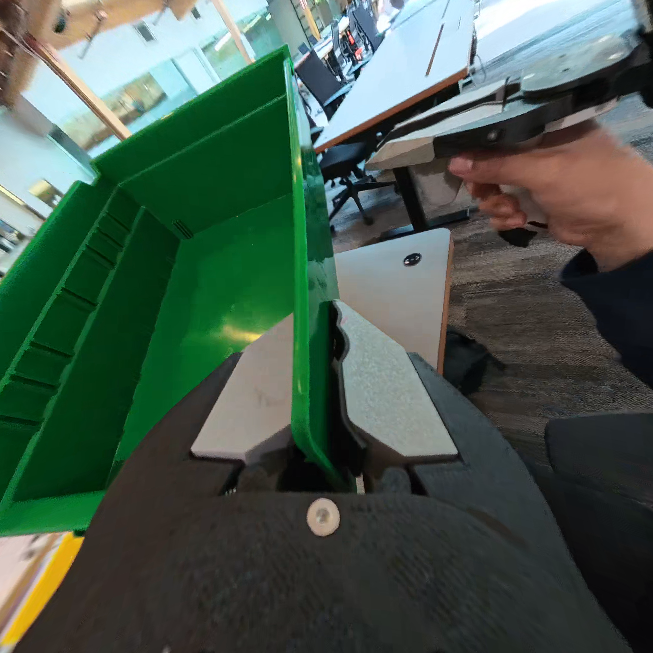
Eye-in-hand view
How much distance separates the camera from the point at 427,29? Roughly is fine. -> 183cm
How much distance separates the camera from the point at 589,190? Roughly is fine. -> 18cm
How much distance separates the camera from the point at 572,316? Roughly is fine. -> 103cm
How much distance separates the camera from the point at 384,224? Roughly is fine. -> 202cm
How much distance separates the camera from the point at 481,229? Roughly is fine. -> 151cm
